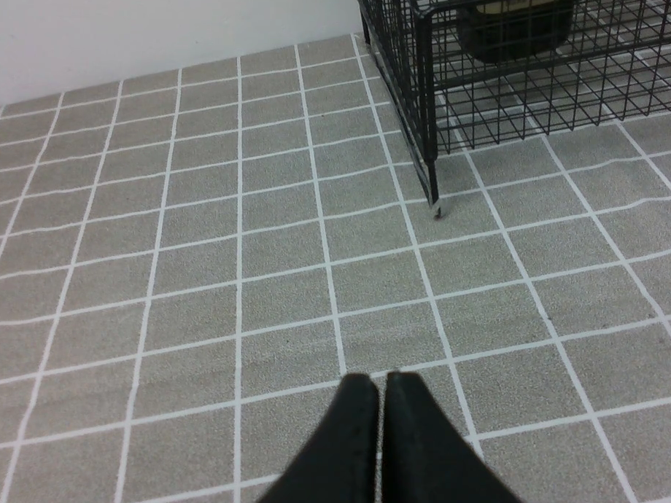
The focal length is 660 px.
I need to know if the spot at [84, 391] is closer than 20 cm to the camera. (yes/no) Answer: No.
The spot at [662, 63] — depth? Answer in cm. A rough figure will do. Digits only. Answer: 46
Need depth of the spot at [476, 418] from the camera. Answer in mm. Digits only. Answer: 273
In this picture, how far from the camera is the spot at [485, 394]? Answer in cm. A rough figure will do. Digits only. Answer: 28
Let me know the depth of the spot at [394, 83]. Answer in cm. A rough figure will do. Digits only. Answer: 43
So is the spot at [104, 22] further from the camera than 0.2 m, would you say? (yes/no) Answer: Yes.
